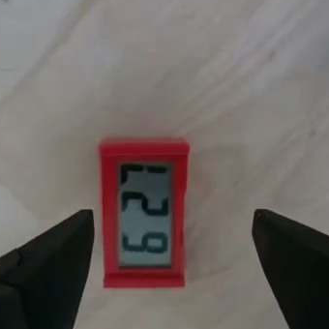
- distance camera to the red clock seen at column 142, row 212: 12.3 centimetres
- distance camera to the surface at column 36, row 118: 12.7 centimetres
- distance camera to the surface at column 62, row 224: 8.9 centimetres
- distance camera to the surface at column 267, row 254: 9.8 centimetres
